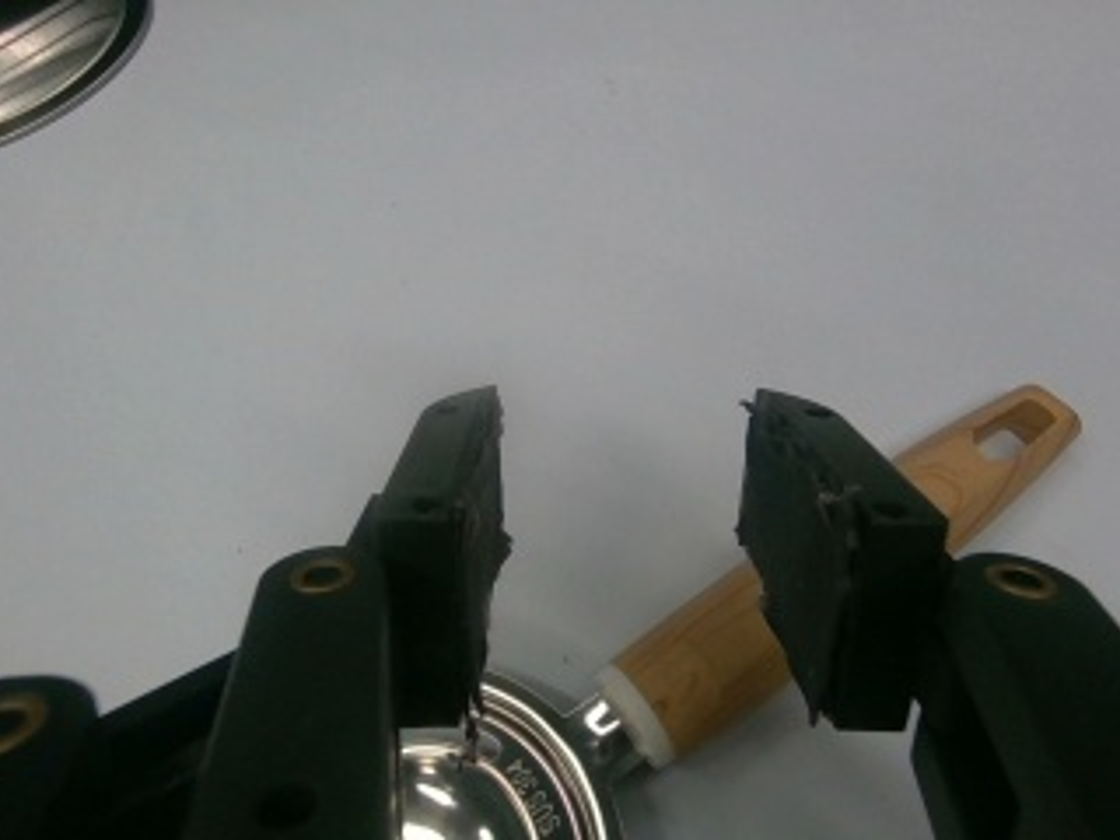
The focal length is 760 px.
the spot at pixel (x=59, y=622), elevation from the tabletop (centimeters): 0.0
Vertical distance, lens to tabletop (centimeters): 16.3
